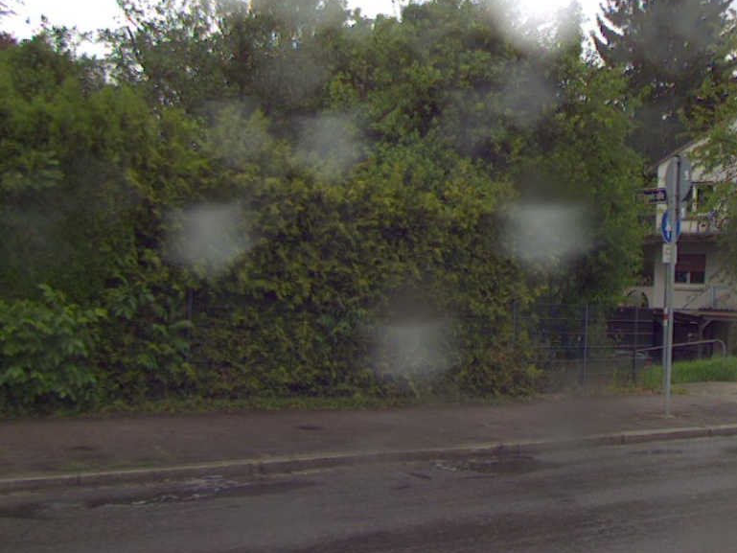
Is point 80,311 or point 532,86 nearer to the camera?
point 80,311

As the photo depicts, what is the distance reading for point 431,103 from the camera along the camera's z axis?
15.8 metres

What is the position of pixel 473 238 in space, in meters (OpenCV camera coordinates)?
(1.45, -0.50, 12.90)

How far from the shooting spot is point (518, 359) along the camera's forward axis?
1317 cm

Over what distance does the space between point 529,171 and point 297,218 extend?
4742 millimetres

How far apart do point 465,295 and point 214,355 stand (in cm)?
358

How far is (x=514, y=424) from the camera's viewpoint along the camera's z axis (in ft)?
34.2

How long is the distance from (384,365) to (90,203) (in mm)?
4170

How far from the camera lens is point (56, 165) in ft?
31.8

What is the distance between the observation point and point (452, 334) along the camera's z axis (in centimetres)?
1266

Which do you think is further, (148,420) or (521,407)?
(521,407)

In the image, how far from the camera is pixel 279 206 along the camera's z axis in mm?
11267

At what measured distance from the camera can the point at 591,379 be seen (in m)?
15.3

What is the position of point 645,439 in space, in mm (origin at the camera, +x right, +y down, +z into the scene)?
(3071, 1730, 10351)

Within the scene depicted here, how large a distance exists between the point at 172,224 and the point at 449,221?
4.00m

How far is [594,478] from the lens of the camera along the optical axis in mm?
15117

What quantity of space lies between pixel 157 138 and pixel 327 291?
8.83 feet

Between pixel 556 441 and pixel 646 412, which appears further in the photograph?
pixel 646 412

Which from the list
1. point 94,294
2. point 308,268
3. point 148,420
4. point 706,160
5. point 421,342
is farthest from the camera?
point 706,160

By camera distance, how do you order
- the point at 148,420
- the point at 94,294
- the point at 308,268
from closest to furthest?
the point at 148,420 → the point at 94,294 → the point at 308,268

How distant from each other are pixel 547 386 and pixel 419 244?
9.70ft

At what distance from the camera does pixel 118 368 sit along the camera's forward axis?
411 inches

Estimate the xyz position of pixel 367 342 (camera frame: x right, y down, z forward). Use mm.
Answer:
(-6, 813, 11979)
